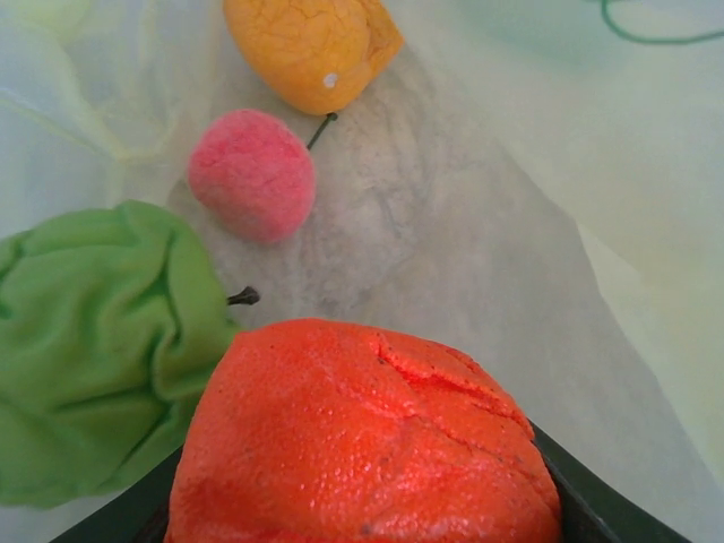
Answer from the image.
the pink fruit at x=251, y=173 observed depth (cm)	13
which farther the yellow fruit at x=306, y=45 or the orange fruit at x=362, y=440	yellow fruit
sensor-to-green fruit at x=102, y=339 distance (cm)	9
the spot at pixel x=281, y=34 depth (from camera) (cm)	14
